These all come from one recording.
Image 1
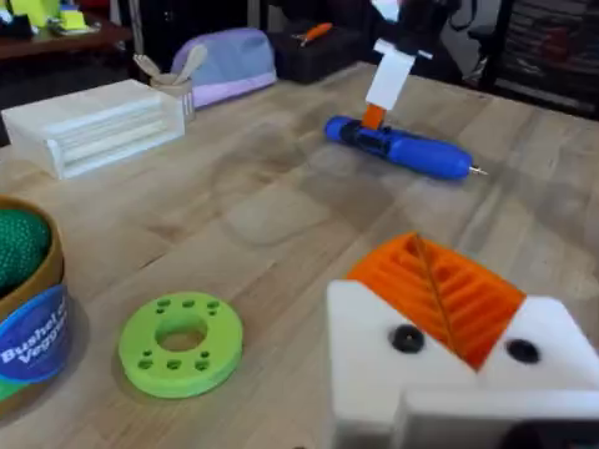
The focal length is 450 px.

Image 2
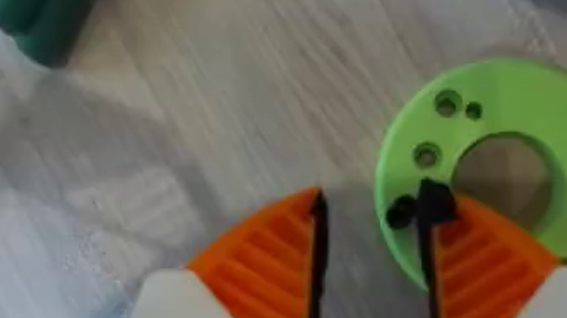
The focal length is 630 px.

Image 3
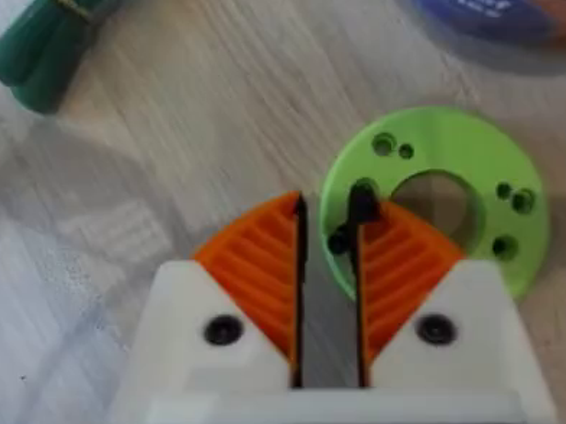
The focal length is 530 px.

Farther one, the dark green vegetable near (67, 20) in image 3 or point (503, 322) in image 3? the dark green vegetable near (67, 20) in image 3
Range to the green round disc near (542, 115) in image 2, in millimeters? 203 millimetres
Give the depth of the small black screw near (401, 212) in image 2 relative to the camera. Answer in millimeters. 211 millimetres
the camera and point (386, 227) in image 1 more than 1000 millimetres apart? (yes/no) no
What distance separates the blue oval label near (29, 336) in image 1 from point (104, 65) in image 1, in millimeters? 2827 millimetres
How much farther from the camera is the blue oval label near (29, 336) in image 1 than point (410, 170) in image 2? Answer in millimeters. 54 millimetres
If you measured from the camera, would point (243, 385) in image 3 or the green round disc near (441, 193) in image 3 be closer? point (243, 385) in image 3
